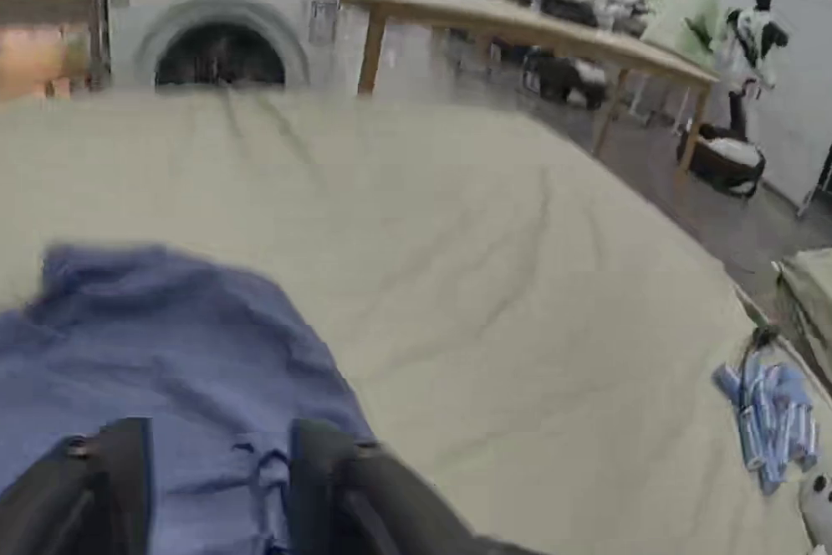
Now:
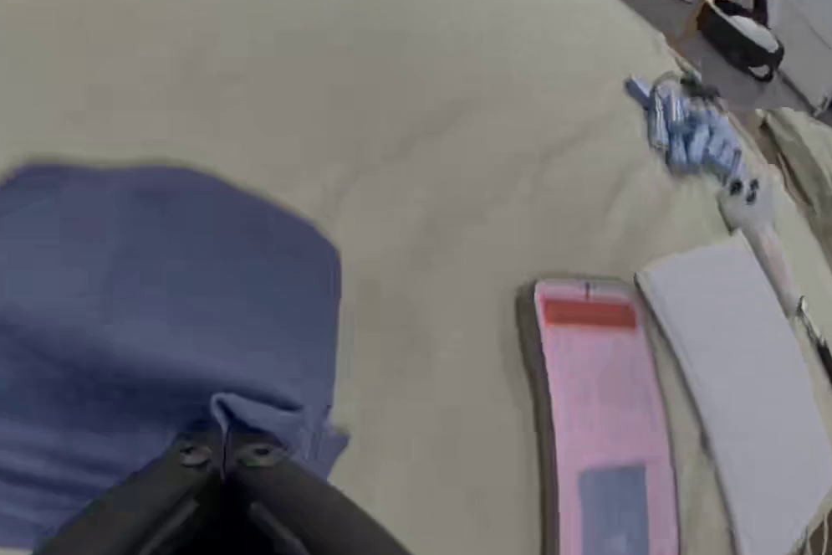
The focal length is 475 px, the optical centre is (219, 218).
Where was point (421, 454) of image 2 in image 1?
out of view
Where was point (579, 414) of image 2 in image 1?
out of view
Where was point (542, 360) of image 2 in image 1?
out of view
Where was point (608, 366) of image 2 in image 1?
out of view
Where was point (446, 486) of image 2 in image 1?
out of view
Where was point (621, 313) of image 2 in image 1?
out of view
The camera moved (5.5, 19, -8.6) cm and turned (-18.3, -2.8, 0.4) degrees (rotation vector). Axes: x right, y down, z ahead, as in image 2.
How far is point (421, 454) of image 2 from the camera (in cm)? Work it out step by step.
In image 1: out of view, so can't triangulate
Estimated depth ≈ 16.4 cm
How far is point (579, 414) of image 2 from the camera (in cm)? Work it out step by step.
In image 1: out of view, so can't triangulate
Estimated depth ≈ 16.2 cm
